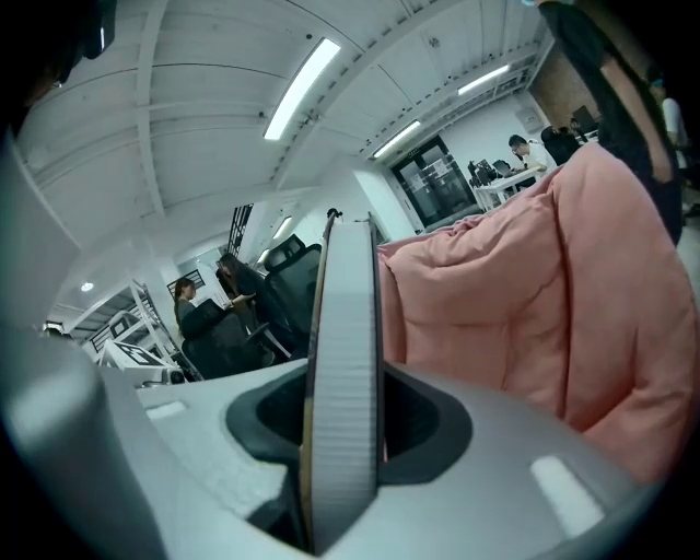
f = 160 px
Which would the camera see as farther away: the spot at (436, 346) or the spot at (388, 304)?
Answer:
spot at (388, 304)
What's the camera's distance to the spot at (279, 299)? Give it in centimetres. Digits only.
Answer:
119.7
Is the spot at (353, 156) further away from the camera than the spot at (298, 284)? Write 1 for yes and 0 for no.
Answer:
1
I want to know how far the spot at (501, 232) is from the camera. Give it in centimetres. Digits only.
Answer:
21.1
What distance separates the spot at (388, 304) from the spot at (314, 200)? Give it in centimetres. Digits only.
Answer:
420.8
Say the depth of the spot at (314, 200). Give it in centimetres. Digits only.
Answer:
390.5
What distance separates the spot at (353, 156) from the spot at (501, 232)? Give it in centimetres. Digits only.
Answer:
428.4
